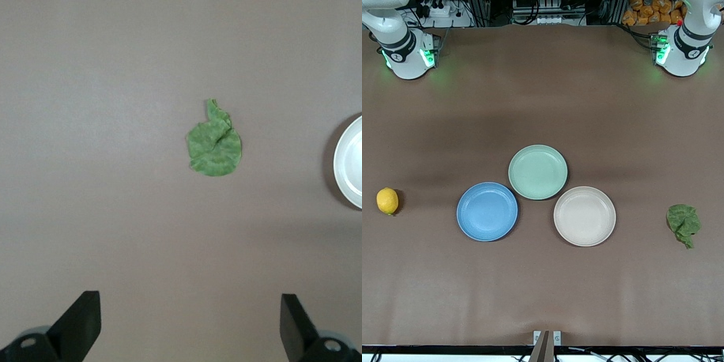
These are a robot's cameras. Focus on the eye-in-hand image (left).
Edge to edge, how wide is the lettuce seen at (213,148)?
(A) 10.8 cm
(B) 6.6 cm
A
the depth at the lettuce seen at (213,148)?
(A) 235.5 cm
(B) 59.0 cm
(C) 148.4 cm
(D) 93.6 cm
B
